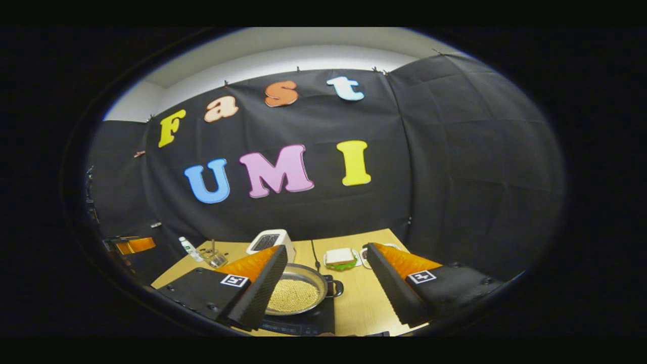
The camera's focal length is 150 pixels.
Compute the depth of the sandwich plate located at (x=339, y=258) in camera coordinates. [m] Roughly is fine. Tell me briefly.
The camera sees the sandwich plate located at (x=339, y=258) at a depth of 0.50m.

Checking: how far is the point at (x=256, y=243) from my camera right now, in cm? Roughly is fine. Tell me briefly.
The depth of the point at (x=256, y=243) is 55cm.

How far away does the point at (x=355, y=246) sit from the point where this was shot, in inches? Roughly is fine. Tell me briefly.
Measured from the camera, the point at (x=355, y=246) is 26in away.

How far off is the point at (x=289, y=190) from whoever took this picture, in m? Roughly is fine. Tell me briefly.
The point at (x=289, y=190) lies at roughly 0.80m from the camera.

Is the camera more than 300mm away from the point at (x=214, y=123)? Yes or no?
yes

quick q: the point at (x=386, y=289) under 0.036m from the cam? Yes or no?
no

